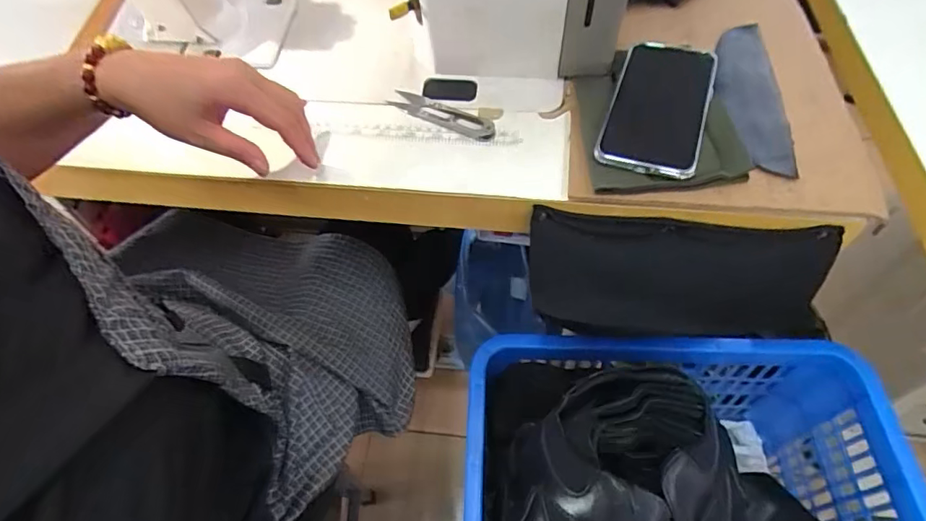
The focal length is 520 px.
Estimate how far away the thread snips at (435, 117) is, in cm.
50.1
